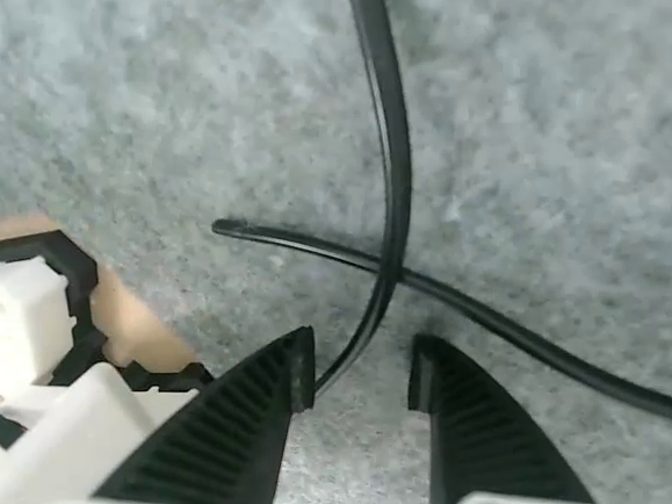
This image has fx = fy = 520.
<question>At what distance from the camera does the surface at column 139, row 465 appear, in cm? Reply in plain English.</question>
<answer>The estimated depth of the surface at column 139, row 465 from the camera is 8.4 cm.</answer>
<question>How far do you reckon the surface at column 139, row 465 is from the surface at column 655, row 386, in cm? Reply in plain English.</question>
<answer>Taking depth into account, the surface at column 139, row 465 and the surface at column 655, row 386 are 9.4 cm apart.</answer>
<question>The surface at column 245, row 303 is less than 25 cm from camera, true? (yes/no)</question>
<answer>Yes</answer>
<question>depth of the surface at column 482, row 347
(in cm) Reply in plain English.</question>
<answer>The distance from the camera to the surface at column 482, row 347 is 10.9 cm.</answer>
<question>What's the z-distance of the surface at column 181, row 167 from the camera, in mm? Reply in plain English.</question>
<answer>The surface at column 181, row 167 is at a depth of 113 mm.</answer>
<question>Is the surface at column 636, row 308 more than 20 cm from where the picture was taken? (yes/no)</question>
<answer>No</answer>
